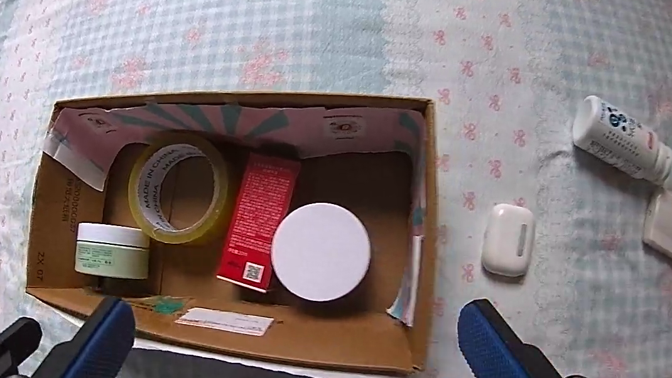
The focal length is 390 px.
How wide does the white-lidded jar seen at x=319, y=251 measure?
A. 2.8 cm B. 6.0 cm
B
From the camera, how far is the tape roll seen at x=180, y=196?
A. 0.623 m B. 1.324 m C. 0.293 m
C
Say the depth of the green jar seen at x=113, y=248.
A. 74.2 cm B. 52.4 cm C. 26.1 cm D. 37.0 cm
C
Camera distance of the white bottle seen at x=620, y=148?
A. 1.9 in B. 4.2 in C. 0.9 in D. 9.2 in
D
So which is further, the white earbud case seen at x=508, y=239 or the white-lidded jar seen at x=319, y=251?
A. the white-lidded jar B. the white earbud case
B
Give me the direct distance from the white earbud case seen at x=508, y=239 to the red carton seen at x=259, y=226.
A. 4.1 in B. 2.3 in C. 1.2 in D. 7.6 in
D
